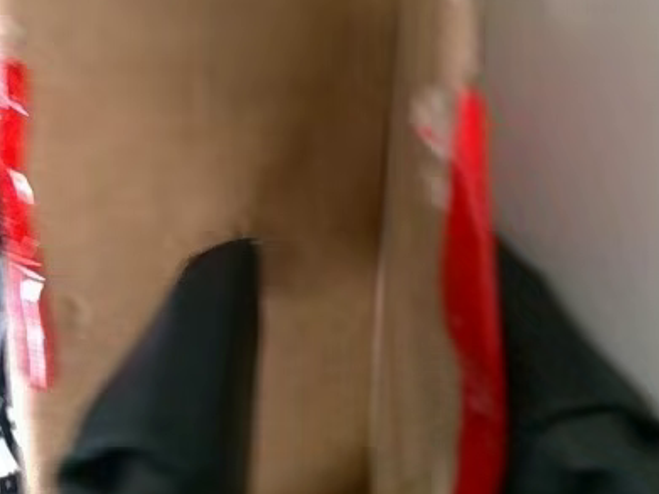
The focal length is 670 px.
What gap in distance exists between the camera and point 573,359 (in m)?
0.069

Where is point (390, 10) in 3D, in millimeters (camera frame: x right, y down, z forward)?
(9, -37, 100)

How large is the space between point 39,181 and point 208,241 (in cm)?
2.6

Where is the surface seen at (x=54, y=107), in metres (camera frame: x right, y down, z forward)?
(-0.036, -0.018, 0.085)

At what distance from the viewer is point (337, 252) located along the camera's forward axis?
111mm

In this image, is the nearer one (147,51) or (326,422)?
(147,51)

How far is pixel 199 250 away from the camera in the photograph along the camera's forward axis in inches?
3.98

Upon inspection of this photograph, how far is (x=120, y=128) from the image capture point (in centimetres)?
9.0

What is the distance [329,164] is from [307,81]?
0.54 inches

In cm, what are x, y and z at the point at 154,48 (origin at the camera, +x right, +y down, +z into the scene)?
(-2.4, -2.7, 8.8)

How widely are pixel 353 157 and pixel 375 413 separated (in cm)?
4.9

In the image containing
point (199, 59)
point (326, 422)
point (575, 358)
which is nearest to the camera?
point (575, 358)

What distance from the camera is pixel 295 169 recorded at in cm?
10.3

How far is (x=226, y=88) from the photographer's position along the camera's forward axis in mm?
94

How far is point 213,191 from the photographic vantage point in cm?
9.9

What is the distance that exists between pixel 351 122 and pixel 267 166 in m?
0.015

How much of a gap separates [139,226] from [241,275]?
0.067 feet

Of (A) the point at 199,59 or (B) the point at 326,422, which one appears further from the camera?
(B) the point at 326,422

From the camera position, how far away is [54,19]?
0.081 meters

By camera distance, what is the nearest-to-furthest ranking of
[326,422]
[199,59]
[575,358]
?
[575,358]
[199,59]
[326,422]

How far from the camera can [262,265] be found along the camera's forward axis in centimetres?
10.6
